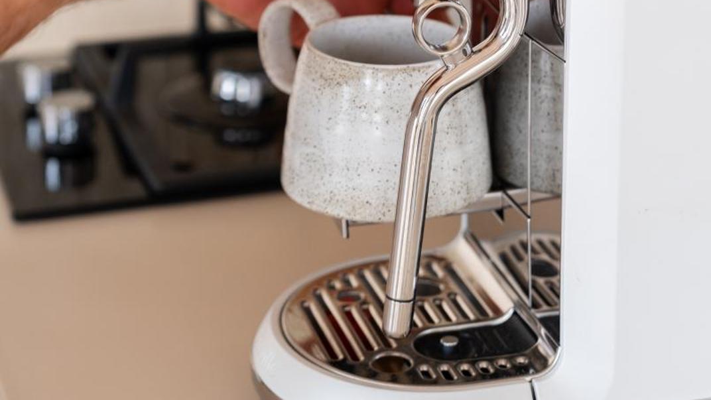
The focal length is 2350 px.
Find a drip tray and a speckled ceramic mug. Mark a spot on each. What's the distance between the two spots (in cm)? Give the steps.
Drip tray: pixel (446, 315), depth ≈ 108.1 cm
Speckled ceramic mug: pixel (364, 112), depth ≈ 102.8 cm
Gap across the image ≈ 10.3 cm
Depth gap = 108.1 - 102.8 = 5.3 cm
Straight-line distance = √(gap across the image² + depth gap²) = √(10.3² + 5.3²) = 11.6 cm
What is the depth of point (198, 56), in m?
1.629
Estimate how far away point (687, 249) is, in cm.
101.1
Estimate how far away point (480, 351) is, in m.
1.047
